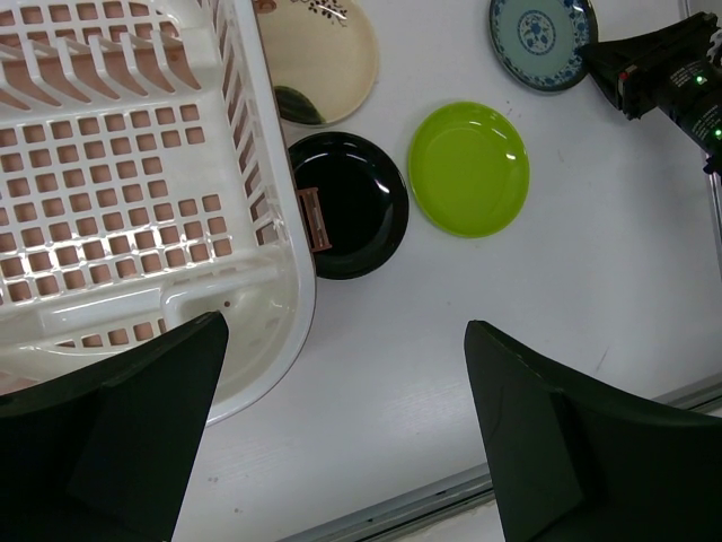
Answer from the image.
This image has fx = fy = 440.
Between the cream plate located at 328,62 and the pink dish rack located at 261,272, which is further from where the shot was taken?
Probably the cream plate.

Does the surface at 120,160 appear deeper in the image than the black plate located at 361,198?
no

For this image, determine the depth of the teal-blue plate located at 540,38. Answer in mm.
Around 531 millimeters.

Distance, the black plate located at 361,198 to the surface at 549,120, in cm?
That's roughly 26.6 centimeters.

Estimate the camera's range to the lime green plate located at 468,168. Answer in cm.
The lime green plate located at 468,168 sits about 50.2 centimeters away.

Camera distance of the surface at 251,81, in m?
0.284 meters.

